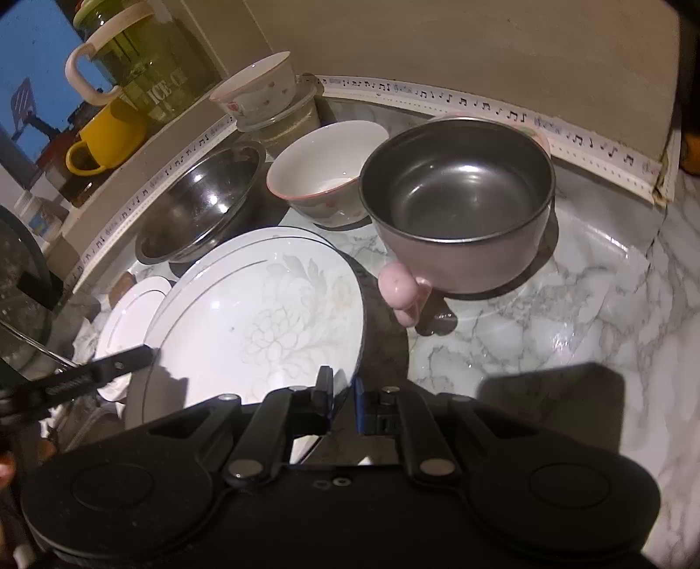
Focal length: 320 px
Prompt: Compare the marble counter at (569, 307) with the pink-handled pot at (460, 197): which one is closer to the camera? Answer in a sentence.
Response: The marble counter is in front.

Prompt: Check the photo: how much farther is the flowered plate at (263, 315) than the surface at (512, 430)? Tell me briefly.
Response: Just about 14.1 cm.

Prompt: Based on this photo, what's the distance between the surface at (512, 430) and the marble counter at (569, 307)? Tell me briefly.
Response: About 15.7 cm apart.

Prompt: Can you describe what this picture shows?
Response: A black gripper reaches over a marble-patterned kitchen counter holding white plates, bowls, a metal basin and a pink pot with a dark interior, with a yellow mug and a greenish pitcher on a ledge behind.

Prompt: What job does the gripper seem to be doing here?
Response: It seems to be handling or tidying dishes on a kitchen counter.

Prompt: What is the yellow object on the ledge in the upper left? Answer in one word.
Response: Mug

